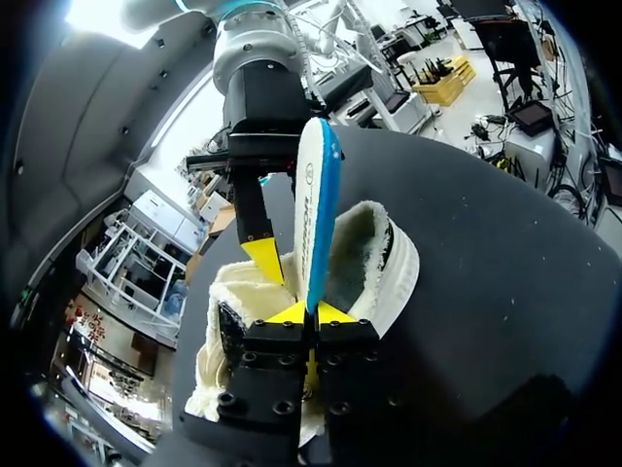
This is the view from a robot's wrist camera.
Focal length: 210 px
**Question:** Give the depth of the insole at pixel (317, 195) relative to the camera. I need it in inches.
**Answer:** 3.4 in

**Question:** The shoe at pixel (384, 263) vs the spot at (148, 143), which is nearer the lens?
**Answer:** the shoe at pixel (384, 263)

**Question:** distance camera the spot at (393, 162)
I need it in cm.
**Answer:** 23.7 cm

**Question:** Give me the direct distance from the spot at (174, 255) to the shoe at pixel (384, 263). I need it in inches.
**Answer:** 159.7 in

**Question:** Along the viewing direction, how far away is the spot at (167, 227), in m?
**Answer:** 3.290 m

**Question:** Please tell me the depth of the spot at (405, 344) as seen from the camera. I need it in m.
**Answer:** 0.113 m

